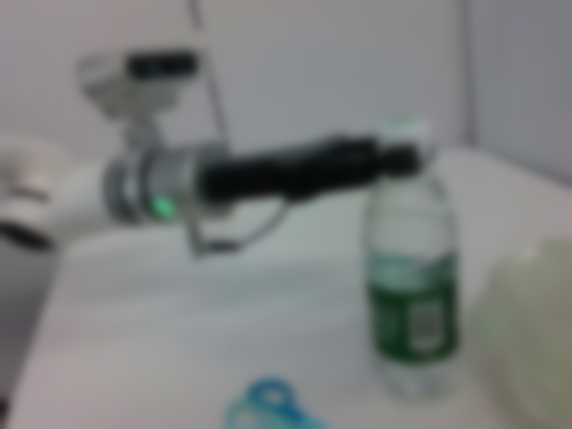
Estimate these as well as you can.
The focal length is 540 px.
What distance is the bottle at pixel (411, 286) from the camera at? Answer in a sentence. Measured from the camera, the bottle at pixel (411, 286) is 322 millimeters away.
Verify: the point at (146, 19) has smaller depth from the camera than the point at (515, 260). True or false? False
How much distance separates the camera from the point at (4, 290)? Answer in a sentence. From where the picture was taken, the point at (4, 290) is about 732 millimeters away.
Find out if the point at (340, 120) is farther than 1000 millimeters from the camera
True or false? False
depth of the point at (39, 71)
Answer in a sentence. The photo places the point at (39, 71) at a depth of 655 millimeters.
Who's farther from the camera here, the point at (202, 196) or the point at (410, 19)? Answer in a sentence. Depth comparison of the point at (202, 196) and the point at (410, 19): the farther is the point at (410, 19).
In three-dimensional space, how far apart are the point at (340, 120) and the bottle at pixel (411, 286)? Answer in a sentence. The distance separating the point at (340, 120) and the bottle at pixel (411, 286) is roughly 489 millimeters.
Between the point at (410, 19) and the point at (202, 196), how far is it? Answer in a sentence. Measured in 3D, the distance from the point at (202, 196) to the point at (410, 19) is 512 millimeters.
